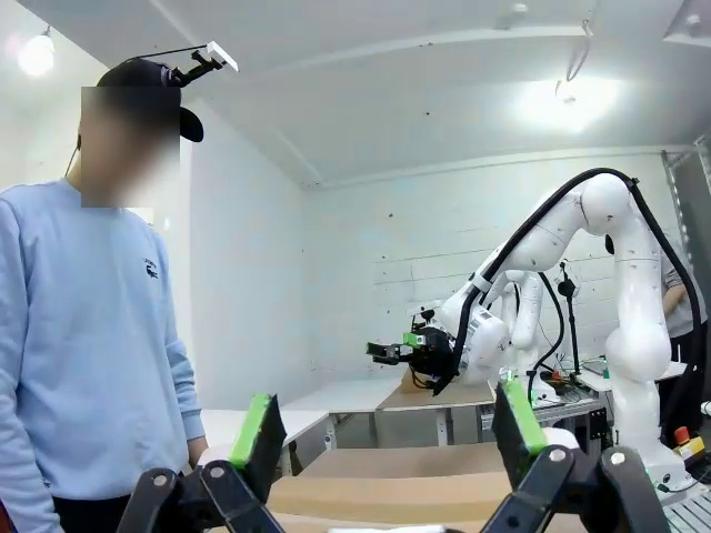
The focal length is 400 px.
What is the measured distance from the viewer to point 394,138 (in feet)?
8.919

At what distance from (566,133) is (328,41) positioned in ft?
6.543

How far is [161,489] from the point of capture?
0.083m

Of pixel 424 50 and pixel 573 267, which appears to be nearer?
pixel 424 50

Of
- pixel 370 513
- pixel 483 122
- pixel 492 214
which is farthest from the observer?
pixel 492 214

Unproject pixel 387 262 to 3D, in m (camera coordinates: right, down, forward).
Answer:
(0.256, -0.081, 3.259)

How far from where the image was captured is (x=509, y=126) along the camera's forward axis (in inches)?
101.81

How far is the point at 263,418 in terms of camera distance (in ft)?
0.389

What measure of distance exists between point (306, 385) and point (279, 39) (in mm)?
2464

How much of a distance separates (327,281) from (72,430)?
2.935 m

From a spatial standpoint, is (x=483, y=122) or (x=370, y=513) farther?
(x=483, y=122)

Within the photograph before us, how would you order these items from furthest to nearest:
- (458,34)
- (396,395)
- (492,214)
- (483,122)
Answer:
(492,214) → (483,122) → (396,395) → (458,34)

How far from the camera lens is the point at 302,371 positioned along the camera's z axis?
3.071m

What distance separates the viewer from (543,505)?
0.239 feet

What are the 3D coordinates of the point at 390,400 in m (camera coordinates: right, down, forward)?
(0.184, 0.671, 2.044)

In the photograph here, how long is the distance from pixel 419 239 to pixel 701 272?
98.28 inches

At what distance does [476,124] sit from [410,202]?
0.896 m

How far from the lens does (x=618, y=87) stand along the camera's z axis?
6.674 feet

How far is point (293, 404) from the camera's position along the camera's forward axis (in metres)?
2.279

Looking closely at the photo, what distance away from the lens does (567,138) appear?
8.992ft

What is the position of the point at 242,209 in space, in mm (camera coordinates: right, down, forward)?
(-715, -402, 2472)

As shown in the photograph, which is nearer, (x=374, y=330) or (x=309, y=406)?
(x=309, y=406)

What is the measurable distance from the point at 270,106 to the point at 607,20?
1949 millimetres
